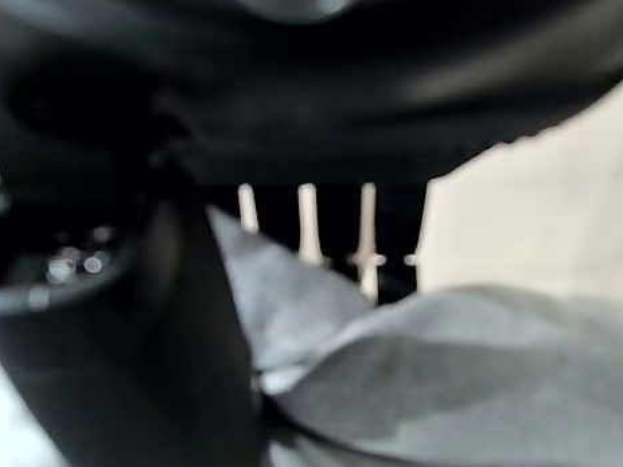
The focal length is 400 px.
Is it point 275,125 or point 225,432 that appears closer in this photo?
point 275,125

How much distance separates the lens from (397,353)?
0.116 meters

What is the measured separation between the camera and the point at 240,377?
0.266 feet

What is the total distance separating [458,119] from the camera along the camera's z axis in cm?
5.7

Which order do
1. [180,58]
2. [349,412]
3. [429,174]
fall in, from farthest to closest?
[349,412] > [429,174] > [180,58]

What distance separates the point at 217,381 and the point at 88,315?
27 millimetres

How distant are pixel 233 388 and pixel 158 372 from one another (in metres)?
0.019

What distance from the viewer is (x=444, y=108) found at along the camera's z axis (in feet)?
0.177

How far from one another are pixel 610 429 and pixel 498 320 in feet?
0.142

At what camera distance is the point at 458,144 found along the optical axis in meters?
0.063

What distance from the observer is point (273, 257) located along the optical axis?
4.77 inches

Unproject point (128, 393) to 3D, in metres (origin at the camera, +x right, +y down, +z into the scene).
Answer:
(-0.029, 0.025, 0.063)

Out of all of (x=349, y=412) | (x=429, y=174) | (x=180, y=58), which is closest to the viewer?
(x=180, y=58)

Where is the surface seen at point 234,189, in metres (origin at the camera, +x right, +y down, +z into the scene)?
(-0.023, -0.013, 0.127)

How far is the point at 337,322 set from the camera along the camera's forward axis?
114 millimetres

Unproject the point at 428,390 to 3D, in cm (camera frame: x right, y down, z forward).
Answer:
(3.4, 4.6, 11.5)

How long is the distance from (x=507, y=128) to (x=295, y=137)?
1.26 inches

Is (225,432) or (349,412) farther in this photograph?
(349,412)

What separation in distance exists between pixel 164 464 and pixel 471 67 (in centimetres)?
8.3

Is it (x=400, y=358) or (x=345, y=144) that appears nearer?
(x=345, y=144)

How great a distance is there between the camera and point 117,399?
0.063 metres

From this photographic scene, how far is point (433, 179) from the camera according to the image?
8.4cm

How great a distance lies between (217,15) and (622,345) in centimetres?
14.5
